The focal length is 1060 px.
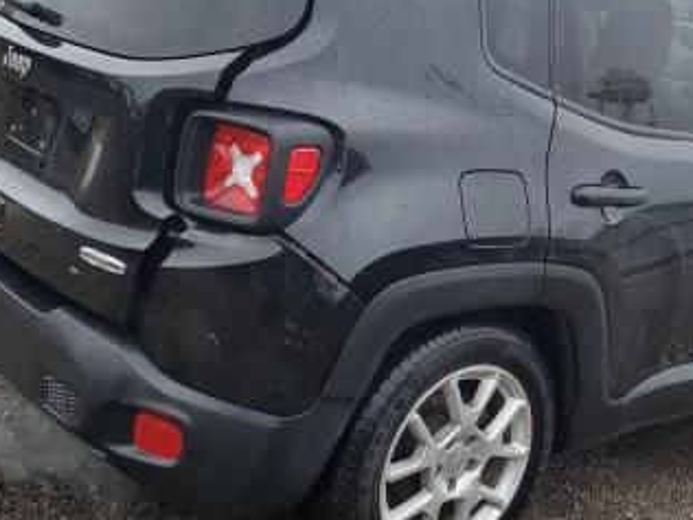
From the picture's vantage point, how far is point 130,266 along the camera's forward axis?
2.49 m

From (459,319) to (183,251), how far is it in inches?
29.2

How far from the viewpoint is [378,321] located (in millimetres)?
2488

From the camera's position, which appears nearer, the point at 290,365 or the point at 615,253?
the point at 290,365

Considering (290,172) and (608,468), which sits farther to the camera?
(608,468)

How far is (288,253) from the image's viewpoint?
238 centimetres

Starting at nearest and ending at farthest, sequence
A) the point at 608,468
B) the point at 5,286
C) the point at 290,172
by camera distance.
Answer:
the point at 290,172 < the point at 5,286 < the point at 608,468

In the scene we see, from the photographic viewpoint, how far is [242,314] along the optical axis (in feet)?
7.88

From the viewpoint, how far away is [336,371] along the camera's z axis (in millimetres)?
2494

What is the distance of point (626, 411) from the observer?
125 inches

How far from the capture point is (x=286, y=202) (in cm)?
237

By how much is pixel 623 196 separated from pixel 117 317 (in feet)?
4.53

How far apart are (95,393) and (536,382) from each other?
1163 mm

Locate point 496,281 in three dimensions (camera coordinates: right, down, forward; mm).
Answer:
(379, 55, 2662)

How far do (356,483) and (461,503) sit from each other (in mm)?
404

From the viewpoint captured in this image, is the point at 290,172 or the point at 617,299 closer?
the point at 290,172

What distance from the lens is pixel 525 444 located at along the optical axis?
296 centimetres

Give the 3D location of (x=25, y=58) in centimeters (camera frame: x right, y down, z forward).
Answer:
(-83, -52, 284)

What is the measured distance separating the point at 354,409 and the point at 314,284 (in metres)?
0.37

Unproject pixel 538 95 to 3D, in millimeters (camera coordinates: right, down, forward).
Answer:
(505, -433, 2769)

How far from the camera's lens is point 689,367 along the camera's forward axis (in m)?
3.37

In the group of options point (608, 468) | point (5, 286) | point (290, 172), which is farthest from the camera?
point (608, 468)

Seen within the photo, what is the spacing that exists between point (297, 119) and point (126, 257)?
51cm
